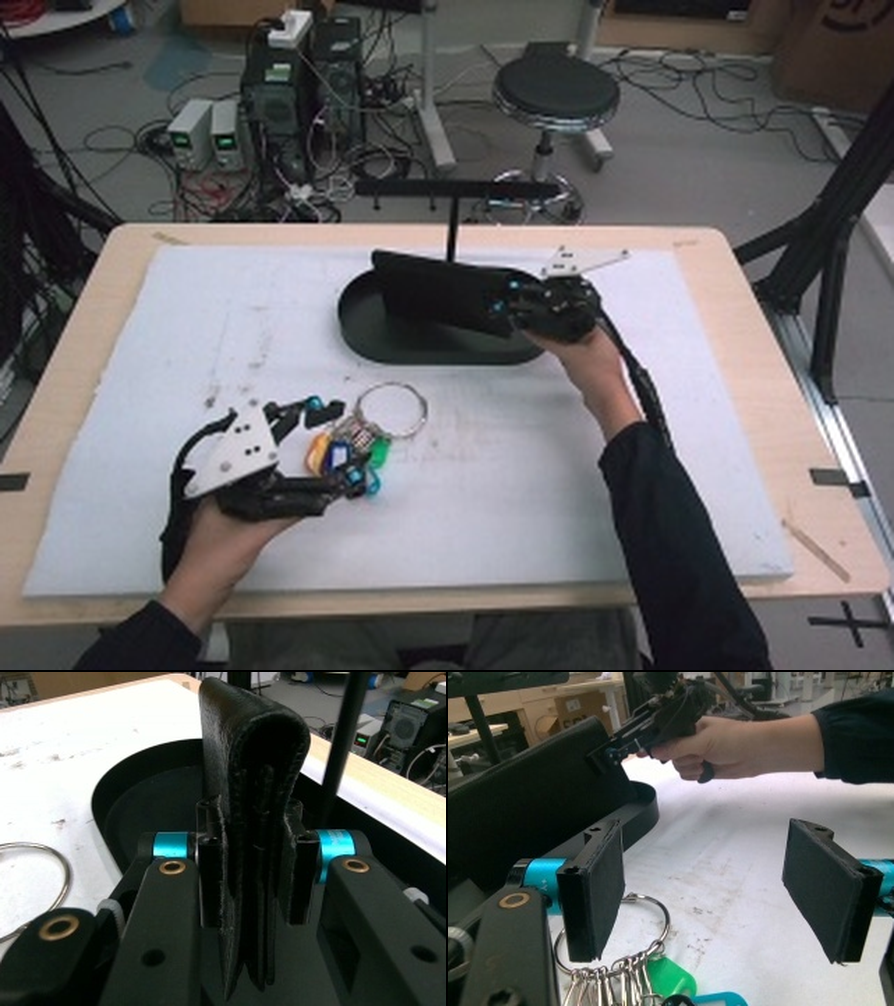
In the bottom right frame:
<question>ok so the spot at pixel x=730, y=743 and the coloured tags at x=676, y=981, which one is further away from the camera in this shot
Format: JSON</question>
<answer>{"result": "spot at pixel x=730, y=743"}</answer>
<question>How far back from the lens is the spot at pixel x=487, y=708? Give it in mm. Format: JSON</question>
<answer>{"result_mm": 2289}</answer>
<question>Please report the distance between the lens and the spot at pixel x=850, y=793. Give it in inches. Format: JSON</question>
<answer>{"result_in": 15.3}</answer>
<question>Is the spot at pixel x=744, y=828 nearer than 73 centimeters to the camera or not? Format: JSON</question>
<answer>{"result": true}</answer>
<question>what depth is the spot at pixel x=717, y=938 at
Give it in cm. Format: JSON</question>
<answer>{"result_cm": 21.9}</answer>
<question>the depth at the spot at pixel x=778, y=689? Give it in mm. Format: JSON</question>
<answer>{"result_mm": 4249}</answer>
